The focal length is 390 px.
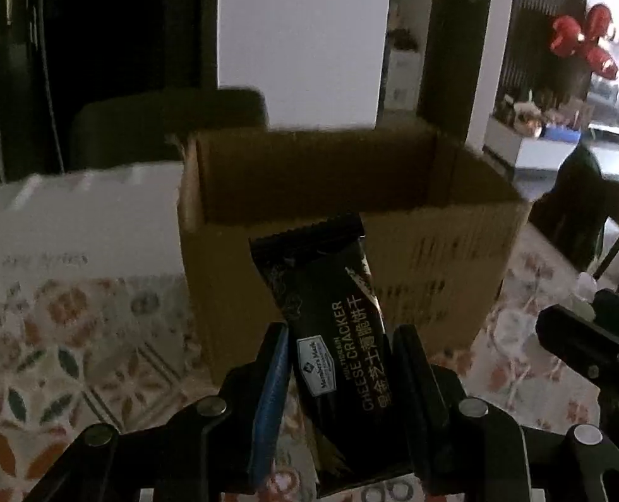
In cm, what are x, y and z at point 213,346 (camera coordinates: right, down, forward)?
(-6.5, 6.4, 25.1)

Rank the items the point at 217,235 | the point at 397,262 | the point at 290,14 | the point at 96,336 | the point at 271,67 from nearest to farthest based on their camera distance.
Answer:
the point at 217,235 → the point at 397,262 → the point at 96,336 → the point at 290,14 → the point at 271,67

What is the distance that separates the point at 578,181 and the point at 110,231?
0.744 metres

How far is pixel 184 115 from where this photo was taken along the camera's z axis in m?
0.625

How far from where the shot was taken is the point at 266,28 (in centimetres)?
114.5

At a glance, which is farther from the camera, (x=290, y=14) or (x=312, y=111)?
(x=312, y=111)

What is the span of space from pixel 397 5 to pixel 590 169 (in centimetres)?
365.5

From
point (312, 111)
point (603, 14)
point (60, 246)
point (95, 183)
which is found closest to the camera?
point (60, 246)

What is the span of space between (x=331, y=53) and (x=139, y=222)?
3.461 feet

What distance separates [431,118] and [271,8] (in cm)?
235.4

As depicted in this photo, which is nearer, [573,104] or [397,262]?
[397,262]

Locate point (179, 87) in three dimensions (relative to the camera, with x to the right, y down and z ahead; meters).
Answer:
(-0.508, -0.619, 1.338)

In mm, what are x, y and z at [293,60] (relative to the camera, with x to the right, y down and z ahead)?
(-65, -659, 1232)

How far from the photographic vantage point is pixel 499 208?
0.225 metres

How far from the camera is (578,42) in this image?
5.895ft

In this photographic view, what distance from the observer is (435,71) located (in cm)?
294.5

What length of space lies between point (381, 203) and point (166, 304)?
23.3 cm

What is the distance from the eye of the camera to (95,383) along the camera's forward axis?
0.911 ft

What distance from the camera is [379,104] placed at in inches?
132.16

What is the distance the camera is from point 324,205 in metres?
0.366

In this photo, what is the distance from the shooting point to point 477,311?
0.289 metres

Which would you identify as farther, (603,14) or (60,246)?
(603,14)

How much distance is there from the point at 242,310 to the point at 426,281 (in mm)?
121
